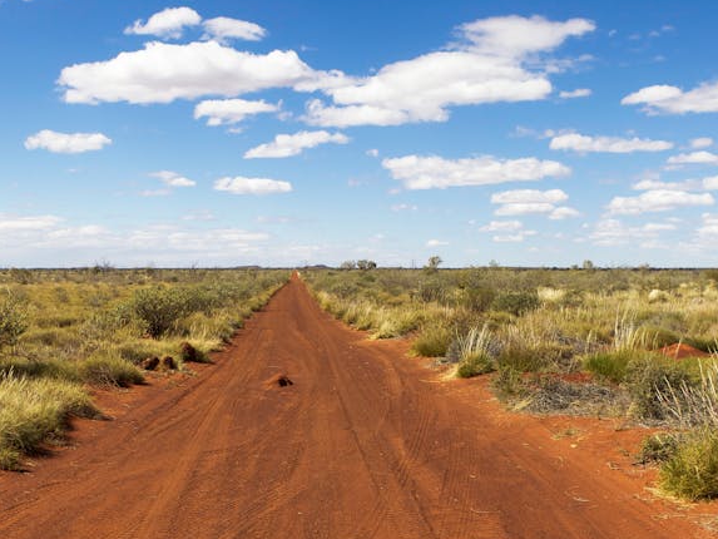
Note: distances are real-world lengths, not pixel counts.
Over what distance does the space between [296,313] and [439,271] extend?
36.2 metres

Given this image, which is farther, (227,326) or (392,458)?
(227,326)

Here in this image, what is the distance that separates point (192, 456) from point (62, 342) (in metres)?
10.2

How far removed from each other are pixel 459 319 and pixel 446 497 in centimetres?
1383

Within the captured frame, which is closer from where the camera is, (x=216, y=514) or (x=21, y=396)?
(x=216, y=514)

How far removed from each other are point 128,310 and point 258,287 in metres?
41.1

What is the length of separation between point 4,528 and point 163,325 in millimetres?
15977

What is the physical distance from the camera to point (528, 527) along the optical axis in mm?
6485

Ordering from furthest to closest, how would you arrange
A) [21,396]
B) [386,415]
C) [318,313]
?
[318,313]
[386,415]
[21,396]

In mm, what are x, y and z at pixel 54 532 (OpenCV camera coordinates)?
(-2734, 2359, 5899)

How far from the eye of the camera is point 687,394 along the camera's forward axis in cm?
946

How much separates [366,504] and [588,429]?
15.0 feet

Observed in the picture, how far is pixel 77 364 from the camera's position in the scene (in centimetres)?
1329

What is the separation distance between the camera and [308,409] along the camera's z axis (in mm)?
11916

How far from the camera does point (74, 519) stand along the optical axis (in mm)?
6252

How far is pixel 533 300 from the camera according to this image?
2652 cm

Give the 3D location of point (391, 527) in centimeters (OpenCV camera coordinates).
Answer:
(28, 236, 632)

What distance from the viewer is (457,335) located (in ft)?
59.8

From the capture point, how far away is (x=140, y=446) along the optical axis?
9172 millimetres

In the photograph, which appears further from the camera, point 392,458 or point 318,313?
point 318,313

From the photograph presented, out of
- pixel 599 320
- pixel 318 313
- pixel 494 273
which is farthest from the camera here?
pixel 494 273

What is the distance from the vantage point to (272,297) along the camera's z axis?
177ft

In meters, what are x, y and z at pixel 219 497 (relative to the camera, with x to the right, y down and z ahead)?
(-1.47, 2.38, 7.04)
